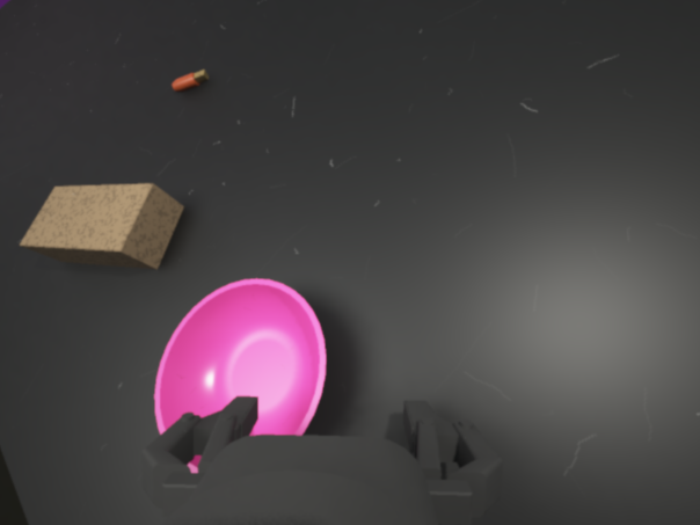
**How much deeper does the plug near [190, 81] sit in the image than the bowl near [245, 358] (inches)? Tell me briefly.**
Looks like 5.5 inches.

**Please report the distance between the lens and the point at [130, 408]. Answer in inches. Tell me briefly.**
About 8.6 inches.

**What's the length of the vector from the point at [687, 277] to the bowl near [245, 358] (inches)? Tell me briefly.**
Around 9.2 inches, point to point.

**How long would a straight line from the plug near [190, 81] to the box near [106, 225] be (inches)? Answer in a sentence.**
It comes to 7.3 inches.

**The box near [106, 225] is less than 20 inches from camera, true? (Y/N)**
Y

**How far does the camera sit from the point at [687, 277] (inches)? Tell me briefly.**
Around 6.2 inches.

